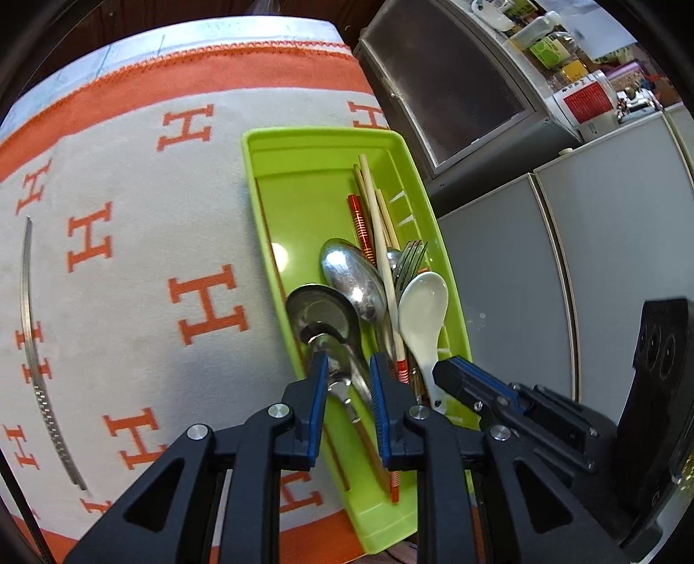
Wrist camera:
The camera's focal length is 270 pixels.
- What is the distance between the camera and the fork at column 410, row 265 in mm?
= 180
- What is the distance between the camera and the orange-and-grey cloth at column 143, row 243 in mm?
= 142
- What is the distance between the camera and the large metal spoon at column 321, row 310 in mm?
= 155
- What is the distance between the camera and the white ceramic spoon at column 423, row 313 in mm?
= 176
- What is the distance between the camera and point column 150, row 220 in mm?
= 145
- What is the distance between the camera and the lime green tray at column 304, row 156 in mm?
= 172
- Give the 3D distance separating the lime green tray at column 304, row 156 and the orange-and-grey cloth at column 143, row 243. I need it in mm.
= 129
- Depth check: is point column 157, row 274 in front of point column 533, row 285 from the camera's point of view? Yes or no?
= Yes.
